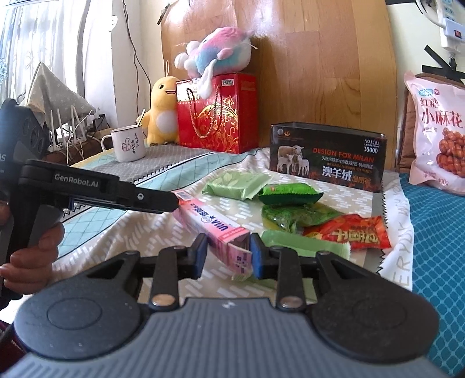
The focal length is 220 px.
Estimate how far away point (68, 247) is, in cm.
20.2
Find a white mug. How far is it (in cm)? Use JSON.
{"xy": [128, 144], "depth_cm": 50.1}
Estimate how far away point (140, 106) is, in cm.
84.9
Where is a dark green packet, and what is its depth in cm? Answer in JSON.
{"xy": [299, 217], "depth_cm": 21.5}
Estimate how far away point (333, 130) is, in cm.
30.8
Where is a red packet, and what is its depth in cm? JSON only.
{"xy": [349, 233], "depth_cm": 18.1}
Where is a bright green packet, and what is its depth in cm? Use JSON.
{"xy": [291, 194], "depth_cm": 23.0}
